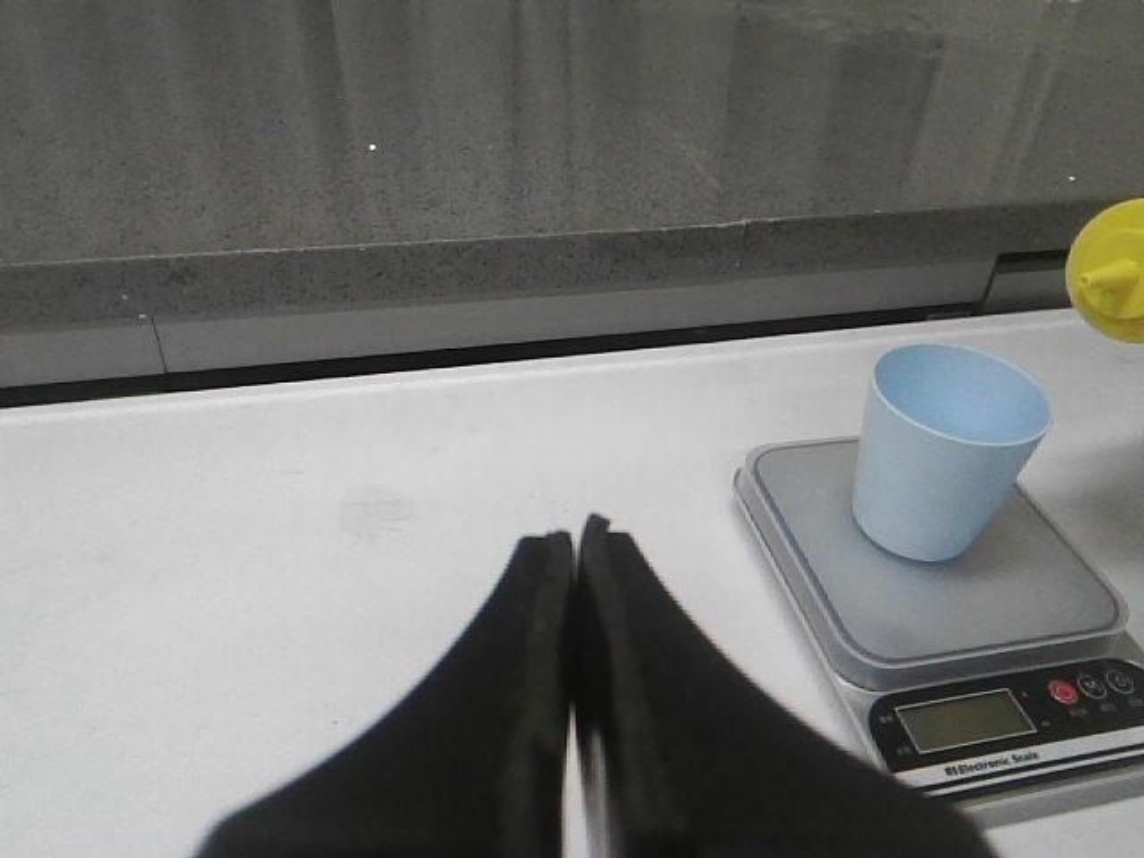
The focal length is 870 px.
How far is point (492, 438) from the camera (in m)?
0.538
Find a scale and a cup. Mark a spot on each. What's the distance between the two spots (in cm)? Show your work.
Scale: at (987, 674), depth ≈ 38.7 cm
Cup: at (919, 508), depth ≈ 39.5 cm
Gap in the image plane ≈ 7.6 cm
Depth gap = 39.5 - 38.7 = 0.8 cm
Total distance = √(gap in the image plane² + depth gap²) = √(7.6² + 0.8²) = 7.6 cm
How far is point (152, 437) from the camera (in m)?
0.526
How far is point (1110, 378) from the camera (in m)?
0.610
